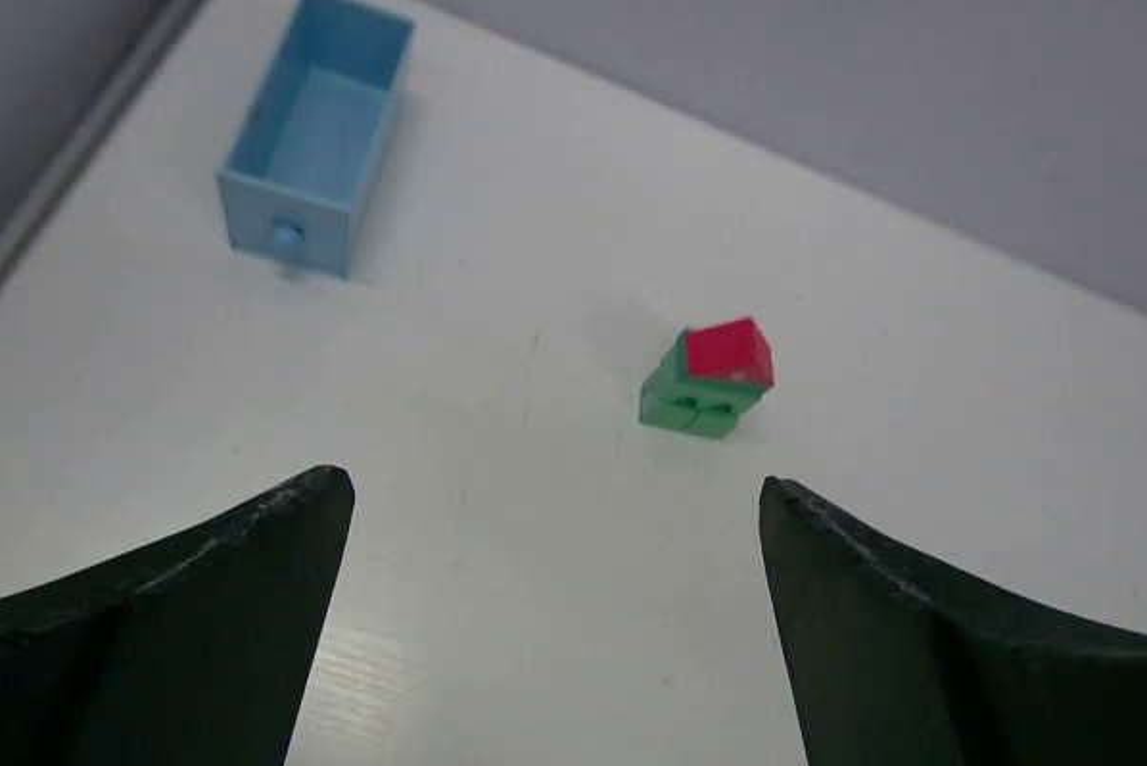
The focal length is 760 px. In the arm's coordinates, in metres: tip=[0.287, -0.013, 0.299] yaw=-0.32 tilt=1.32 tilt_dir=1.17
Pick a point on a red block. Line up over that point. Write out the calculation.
Red block: pixel (731, 350)
Spot straight below the gripper: (406, 652)
Error right in the picture ≈ 0.157 m
Error up in the picture ≈ 0.162 m
Picture right, in the arm's axes = (cos(yaw), sin(yaw)) = (cos(-0.32), sin(-0.32)) = (0.949, -0.315)
Picture up, in the arm's axes = (-sin(yaw), cos(yaw)) = (0.315, 0.949)
Move = error right × picture right + error up × picture up = 0.157 × (0.949, -0.315) + 0.162 × (0.315, 0.949) = (0.200, 0.104) m
Goal = tip + move = (0.287, -0.013) + (0.200, 0.104) = (0.487, 0.091) m
Length of the move = √(0.200² + 0.104²) = 0.225 m
Already lined up (within 0.02 m)? 0.225 ≥ 0.02, so no
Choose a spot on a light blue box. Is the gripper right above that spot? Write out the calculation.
Light blue box: pixel (332, 175)
Spot straight below the gripper: (406, 652)
Error right in the picture ≈ -0.082 m
Error up in the picture ≈ 0.297 m
Picture right, in the arm's axes = (cos(yaw), sin(yaw)) = (cos(-0.32), sin(-0.32)) = (0.949, -0.315)
Picture up, in the arm's axes = (-sin(yaw), cos(yaw)) = (0.315, 0.949)
Move = error right × picture right + error up × picture up = -0.082 × (0.949, -0.315) + 0.297 × (0.315, 0.949) = (0.016, 0.308) m
Goal = tip + move = (0.287, -0.013) + (0.016, 0.308) = (0.303, 0.295) m
Length of the move = √(0.016² + 0.308²) = 0.308 m
Lined up (within 0.02 m)? 0.308 ≥ 0.02, so no
